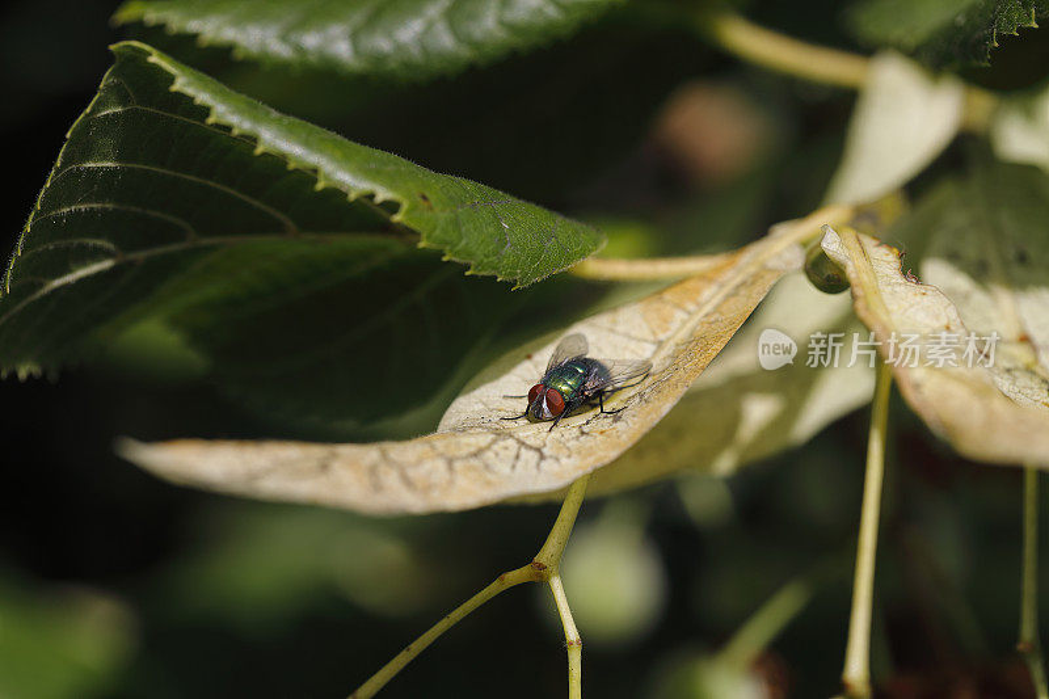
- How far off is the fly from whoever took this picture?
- About 4.0 inches from the camera.
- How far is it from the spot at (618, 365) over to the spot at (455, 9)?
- Around 1.4 inches, point to point.
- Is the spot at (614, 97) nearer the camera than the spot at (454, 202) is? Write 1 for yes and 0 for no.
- 0
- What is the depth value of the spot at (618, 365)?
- About 4.0 inches from the camera.
